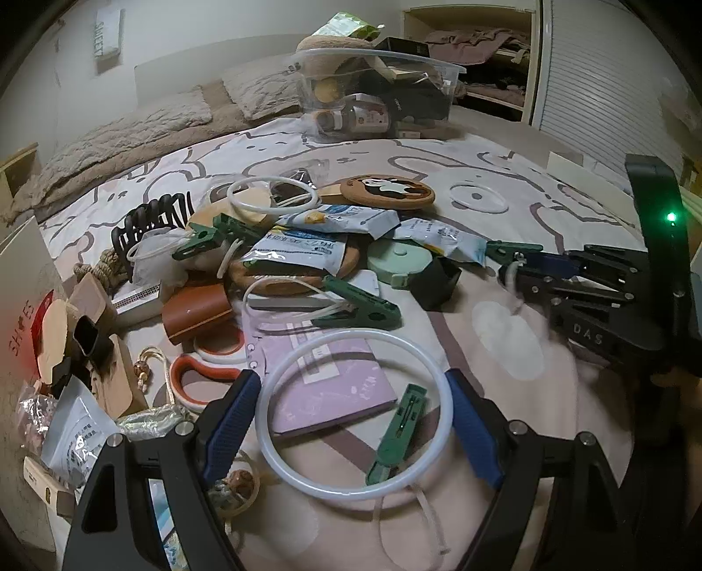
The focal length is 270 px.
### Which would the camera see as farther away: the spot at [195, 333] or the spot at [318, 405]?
The spot at [195, 333].

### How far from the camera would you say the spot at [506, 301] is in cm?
16.8 cm.

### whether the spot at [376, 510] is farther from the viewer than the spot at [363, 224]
No.

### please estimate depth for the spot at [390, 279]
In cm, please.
18.2 cm.

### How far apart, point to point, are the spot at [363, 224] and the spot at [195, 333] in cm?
12.9 cm.

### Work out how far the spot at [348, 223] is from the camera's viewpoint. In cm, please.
18.1 cm.

